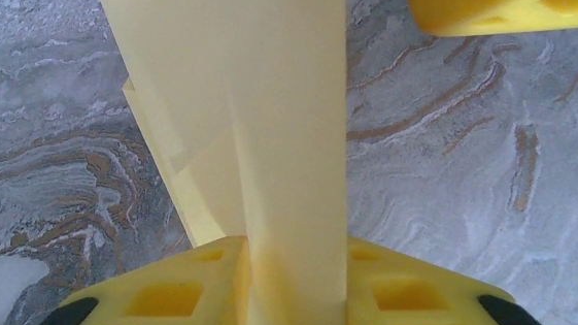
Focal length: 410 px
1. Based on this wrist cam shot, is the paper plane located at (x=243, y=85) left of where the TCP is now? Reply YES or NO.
YES.
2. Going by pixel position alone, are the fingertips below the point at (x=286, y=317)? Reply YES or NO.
NO.
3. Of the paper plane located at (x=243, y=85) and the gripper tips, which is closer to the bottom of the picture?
The gripper tips.
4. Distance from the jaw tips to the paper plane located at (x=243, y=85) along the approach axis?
3.5 cm forward.
